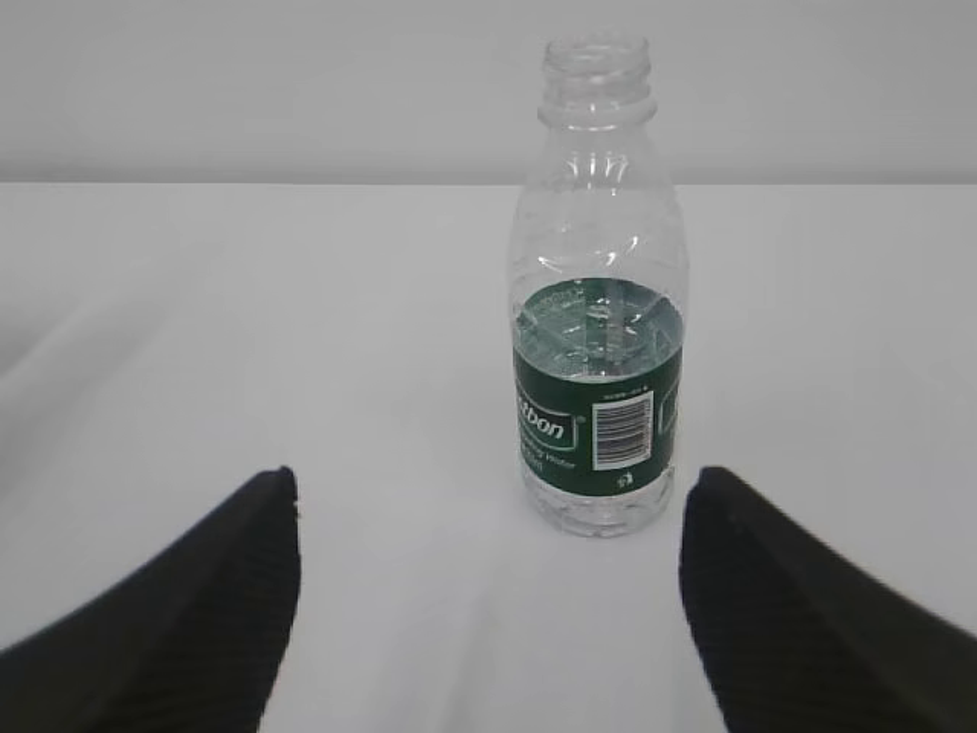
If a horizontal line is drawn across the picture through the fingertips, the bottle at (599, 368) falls above it.
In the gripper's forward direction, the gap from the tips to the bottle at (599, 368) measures 11 cm.
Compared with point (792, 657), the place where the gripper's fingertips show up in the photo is higher.
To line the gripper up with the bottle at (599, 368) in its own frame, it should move 4 cm to the right and 3 cm down.
